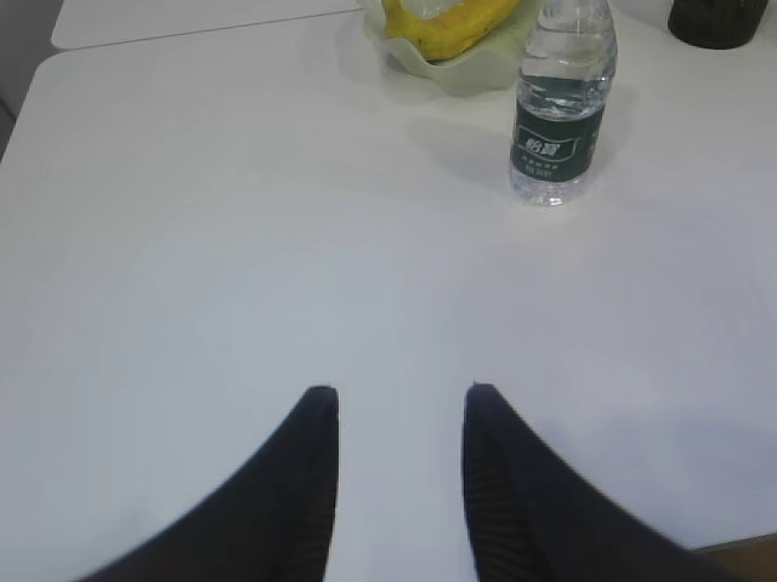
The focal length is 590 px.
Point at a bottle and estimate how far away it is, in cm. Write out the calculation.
Pixel: (567, 69)
Opposite edges: (518, 88), (603, 110)
Apparent span = √((603 - 518)² + (110 - 88)²) = 88 px
True span ≈ 5.8 cm
Depth = focal length · true span / apparent span = 590 · 5.8 / 88 = 38.9 cm
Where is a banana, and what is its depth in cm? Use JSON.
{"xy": [443, 36], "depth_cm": 55.3}
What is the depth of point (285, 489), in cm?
8.1
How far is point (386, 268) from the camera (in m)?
0.428
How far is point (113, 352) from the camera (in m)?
0.401
